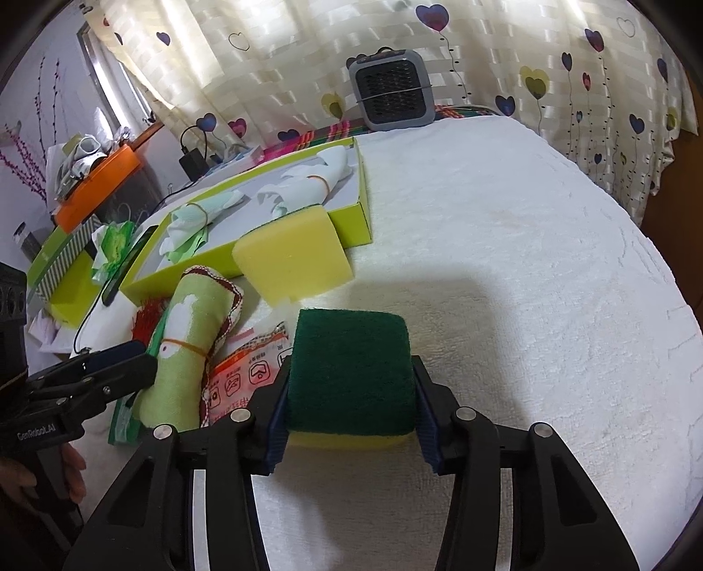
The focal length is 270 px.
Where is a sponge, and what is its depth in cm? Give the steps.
Location: (350, 379)
Endpoints: (289, 377), (414, 381)
Span in pixels = √((414 − 289)² + (381 − 377)²) = 125 px
True span ≈ 4.6 cm
Depth = focal length × true span ÷ span in pixels = 270 × 4.6 ÷ 125 = 9.9 cm
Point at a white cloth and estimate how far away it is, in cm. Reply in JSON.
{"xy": [535, 302], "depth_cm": 12.1}
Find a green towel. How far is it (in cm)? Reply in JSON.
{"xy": [203, 310], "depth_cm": 14.2}
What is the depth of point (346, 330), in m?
0.11
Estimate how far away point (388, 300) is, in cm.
15.2
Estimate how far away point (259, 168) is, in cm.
28.0
